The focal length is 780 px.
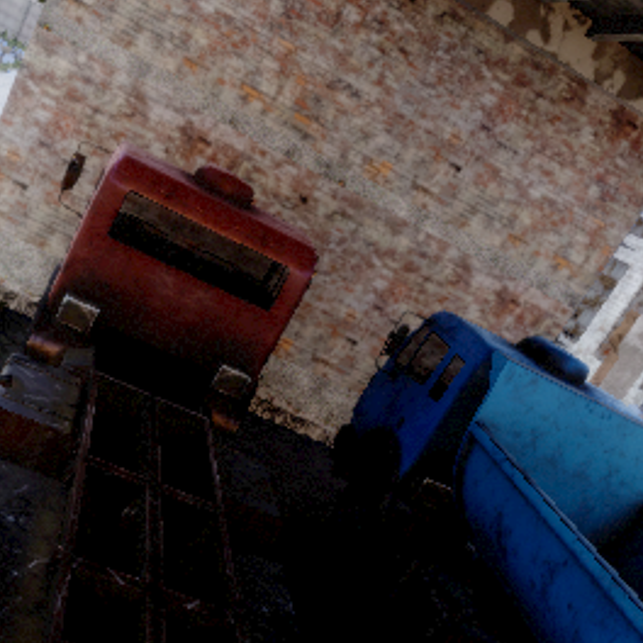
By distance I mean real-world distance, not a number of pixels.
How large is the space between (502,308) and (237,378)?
678 centimetres

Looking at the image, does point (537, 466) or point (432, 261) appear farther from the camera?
point (432, 261)

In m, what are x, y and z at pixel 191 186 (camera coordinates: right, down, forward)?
(-1.63, -1.62, 9.46)

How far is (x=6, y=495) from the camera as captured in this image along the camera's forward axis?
5747 mm

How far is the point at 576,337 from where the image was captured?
50.7 metres

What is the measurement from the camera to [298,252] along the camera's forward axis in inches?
386

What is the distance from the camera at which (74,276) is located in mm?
9235

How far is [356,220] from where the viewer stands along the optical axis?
13.8 m

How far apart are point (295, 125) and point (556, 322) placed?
620cm

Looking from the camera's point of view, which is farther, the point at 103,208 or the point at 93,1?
the point at 93,1

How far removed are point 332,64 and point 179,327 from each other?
5.59 m

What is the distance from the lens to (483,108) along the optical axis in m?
13.7

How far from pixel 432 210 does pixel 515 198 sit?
4.84ft

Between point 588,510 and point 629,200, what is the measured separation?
22.5 ft

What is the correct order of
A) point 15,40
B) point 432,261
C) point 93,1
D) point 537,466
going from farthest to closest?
point 15,40 → point 432,261 → point 93,1 → point 537,466

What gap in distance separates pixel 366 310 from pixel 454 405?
475cm

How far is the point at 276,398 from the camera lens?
14.6 metres

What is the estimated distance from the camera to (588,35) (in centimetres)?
1279

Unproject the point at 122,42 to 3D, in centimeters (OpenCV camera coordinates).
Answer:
(-314, -429, 1210)

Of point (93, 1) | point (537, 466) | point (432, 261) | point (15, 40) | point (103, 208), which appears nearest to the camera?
point (103, 208)

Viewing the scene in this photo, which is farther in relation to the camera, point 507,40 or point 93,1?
point 507,40

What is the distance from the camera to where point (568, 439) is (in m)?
9.73

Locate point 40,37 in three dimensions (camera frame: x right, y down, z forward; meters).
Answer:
(-4.36, -4.33, 11.82)
